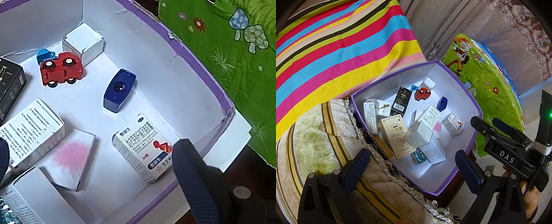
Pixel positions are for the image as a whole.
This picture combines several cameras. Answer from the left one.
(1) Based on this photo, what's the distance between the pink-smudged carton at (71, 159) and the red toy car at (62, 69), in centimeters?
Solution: about 11.7cm
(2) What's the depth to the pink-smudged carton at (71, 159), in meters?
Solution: about 0.252m
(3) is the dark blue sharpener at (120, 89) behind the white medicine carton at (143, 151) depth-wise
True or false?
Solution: true
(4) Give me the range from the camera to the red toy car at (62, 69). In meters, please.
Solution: about 0.299m
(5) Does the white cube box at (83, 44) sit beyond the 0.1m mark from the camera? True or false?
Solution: true
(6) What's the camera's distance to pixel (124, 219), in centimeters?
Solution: about 19.5cm
